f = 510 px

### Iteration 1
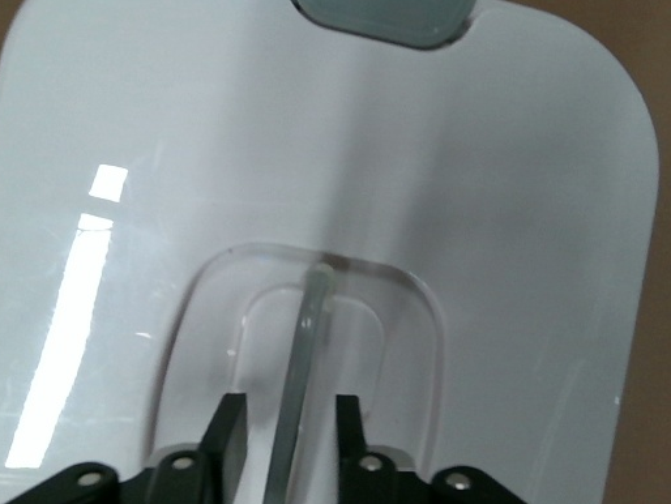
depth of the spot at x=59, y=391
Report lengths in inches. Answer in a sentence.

Seen from the camera, the spot at x=59, y=391 lies at a depth of 7.4 inches.

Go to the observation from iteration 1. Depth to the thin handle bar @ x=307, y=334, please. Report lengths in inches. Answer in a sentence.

Seen from the camera, the thin handle bar @ x=307, y=334 lies at a depth of 7.9 inches.


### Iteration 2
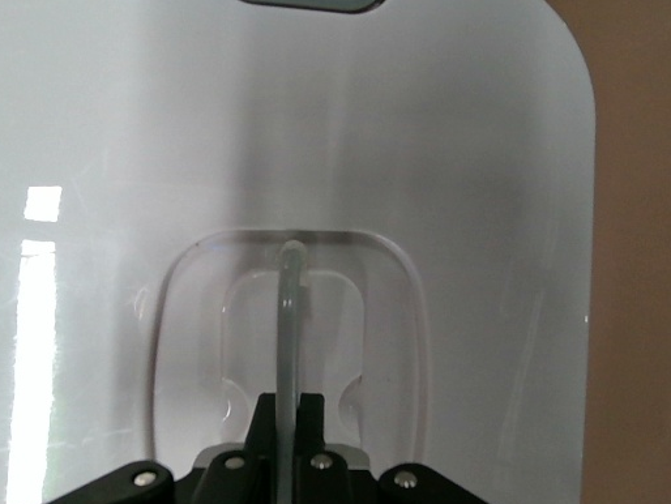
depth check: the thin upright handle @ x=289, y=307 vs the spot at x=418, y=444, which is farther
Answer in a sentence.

In terms of distance to the camera, between the thin upright handle @ x=289, y=307 and the spot at x=418, y=444 the larger belongs to the spot at x=418, y=444.

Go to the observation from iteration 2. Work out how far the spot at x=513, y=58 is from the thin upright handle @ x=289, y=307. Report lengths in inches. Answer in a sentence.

The straight-line distance between the spot at x=513, y=58 and the thin upright handle @ x=289, y=307 is 6.4 inches.

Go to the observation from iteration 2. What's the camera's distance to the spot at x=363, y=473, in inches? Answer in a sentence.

The picture puts the spot at x=363, y=473 at a depth of 4.9 inches.

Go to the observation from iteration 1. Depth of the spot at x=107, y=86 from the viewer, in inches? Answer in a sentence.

The estimated depth of the spot at x=107, y=86 from the camera is 7.2 inches.

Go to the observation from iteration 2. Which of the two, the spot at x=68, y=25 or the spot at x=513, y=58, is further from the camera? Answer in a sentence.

Given the spot at x=68, y=25 and the spot at x=513, y=58, the farther one from the lens is the spot at x=513, y=58.

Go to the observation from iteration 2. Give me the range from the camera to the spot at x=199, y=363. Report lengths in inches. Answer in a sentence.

In camera coordinates, the spot at x=199, y=363 has a depth of 8.3 inches.

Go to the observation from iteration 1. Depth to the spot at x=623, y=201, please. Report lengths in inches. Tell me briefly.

The depth of the spot at x=623, y=201 is 8.9 inches.

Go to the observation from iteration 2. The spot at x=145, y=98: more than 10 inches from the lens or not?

no

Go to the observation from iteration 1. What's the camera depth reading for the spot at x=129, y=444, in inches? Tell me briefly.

The spot at x=129, y=444 sits 7.5 inches from the camera.

